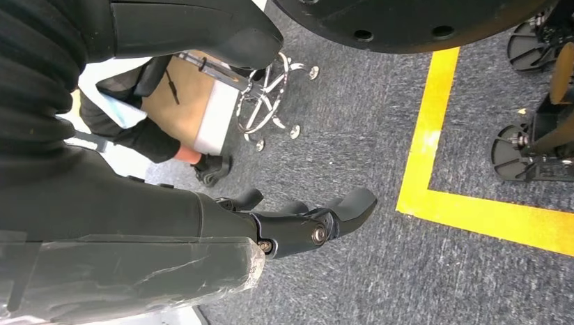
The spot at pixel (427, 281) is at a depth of 63.6 cm.
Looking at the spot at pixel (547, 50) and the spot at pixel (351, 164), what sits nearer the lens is the spot at pixel (547, 50).
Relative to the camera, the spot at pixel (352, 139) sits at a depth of 93.5 cm.
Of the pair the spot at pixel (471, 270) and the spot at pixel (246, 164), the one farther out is the spot at pixel (246, 164).
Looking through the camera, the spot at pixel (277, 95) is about 133.0 cm away.
